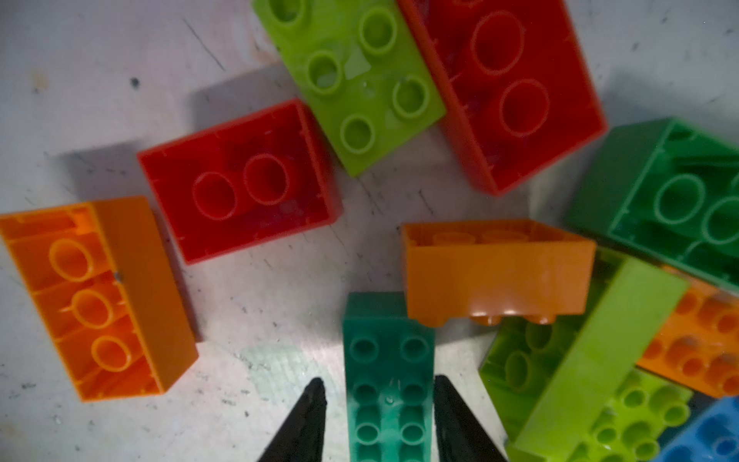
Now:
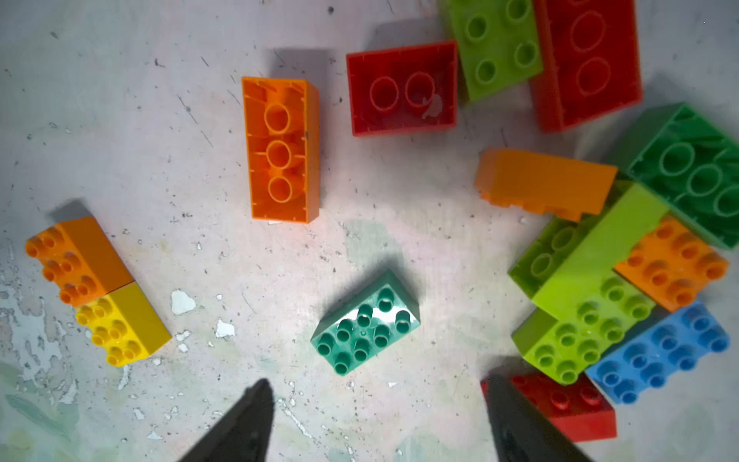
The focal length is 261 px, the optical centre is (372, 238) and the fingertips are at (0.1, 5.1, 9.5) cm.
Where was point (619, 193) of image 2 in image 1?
[607, 272]
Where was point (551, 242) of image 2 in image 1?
[525, 337]
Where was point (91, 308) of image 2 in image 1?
out of view
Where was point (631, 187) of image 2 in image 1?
[623, 264]
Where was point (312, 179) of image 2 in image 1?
[158, 325]
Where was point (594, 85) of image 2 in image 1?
[528, 123]
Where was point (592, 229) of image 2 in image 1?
[579, 333]
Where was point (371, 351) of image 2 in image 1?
out of view
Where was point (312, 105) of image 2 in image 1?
[125, 227]
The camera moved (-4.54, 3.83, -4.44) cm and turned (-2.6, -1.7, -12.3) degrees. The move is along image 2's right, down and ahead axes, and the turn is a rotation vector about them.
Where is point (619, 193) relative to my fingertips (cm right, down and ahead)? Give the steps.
Same point in image 1: (607, 272)
Lens distortion: small
Without the rotation = (607, 272) rotated by (2.6, 1.7, 12.3) degrees = (607, 312)
Shift in y = 312 - 193 = 119 px
Pixels from centre = 312 - 238 = 74 px
Depth = (focal length * move down - pixels from centre * move ahead) / shift = (261 * 3.83 - 74 * (-4.44)) / 119 = (999.63 - (-328.56)) / 119 = 1328.19 / 119 = 11.2 cm
Right of the camera = (x - centre x) * depth / focal length = (619 - 372) * 11.2 / 261 = 10.6 cm
Down from the camera = (y - centre y) * depth / focal length = (193 - 238) * 11.2 / 261 = -1.9 cm
Offset = (right, down, depth) - fingertips = (10.6, -1.9, 11.2) - (0.1, 5.1, 9.5) = (10.5, -7.0, 1.7) cm
Between the fingers? no
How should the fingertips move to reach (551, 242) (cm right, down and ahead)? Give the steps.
Same point in image 1: (525, 337)
Lens distortion: small
Without the rotation = (525, 337) rotated by (2.6, 1.7, 12.3) degrees = (509, 356)
Shift in y = 356 - 242 = 114 px
Pixels from centre = 356 - 238 = 118 px
Depth = (focal length * move down - pixels from centre * move ahead) / shift = (261 * 3.83 - 118 * (-4.44)) / 114 = (999.63 - (-523.92)) / 114 = 1523.55 / 114 = 13.4 cm
Right of the camera = (x - centre x) * depth / focal length = (551 - 372) * 13.4 / 261 = 9.2 cm
Down from the camera = (y - centre y) * depth / focal length = (242 - 238) * 13.4 / 261 = 0.2 cm
Offset = (right, down, depth) - fingertips = (9.2, 0.2, 13.4) - (0.1, 5.1, 9.5) = (9.1, -4.9, 3.9) cm
Between the fingers? no
